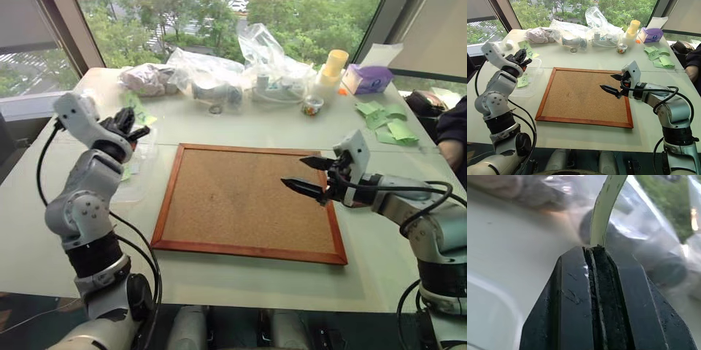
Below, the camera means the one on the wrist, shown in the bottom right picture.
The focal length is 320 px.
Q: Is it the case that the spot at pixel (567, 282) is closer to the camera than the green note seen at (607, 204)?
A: yep
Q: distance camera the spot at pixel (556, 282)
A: roughly 7.4 cm
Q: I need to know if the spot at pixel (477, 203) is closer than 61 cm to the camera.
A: yep
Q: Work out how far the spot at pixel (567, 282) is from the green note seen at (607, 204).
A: roughly 4.0 cm
